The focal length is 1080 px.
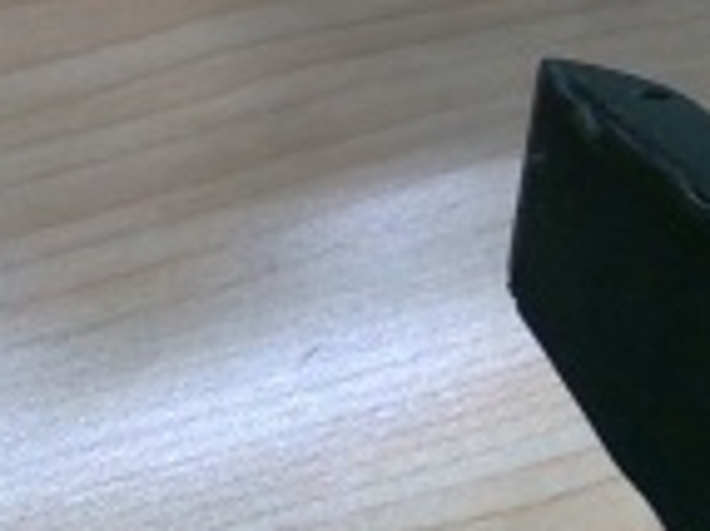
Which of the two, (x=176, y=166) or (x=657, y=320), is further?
(x=176, y=166)

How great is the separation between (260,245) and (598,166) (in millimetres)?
83

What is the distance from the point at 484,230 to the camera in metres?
0.194

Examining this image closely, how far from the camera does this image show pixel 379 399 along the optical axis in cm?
17.0

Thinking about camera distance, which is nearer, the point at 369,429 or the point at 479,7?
the point at 369,429

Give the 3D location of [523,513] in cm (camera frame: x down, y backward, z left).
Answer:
(3.6, -17.3, -2.4)

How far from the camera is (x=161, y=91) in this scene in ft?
0.583

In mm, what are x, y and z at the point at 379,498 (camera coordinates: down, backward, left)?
(33, -163, -3)

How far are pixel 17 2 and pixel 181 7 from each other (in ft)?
0.098

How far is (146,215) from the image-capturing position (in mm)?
166

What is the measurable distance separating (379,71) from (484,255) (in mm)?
39

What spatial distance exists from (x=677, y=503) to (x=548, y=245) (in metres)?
0.026

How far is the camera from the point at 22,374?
0.481 feet

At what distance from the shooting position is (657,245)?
0.091 m

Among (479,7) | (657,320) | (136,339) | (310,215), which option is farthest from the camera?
(479,7)

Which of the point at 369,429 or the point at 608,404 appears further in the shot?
the point at 369,429

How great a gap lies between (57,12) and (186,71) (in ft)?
0.080

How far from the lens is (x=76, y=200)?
162 mm

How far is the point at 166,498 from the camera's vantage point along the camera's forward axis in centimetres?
14.9

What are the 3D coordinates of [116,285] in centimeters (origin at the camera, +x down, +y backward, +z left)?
(0.3, -15.9, 3.6)

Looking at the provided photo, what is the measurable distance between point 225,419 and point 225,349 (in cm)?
1.1

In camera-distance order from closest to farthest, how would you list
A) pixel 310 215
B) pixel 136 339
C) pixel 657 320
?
pixel 657 320, pixel 136 339, pixel 310 215

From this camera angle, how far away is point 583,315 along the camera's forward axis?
103 millimetres
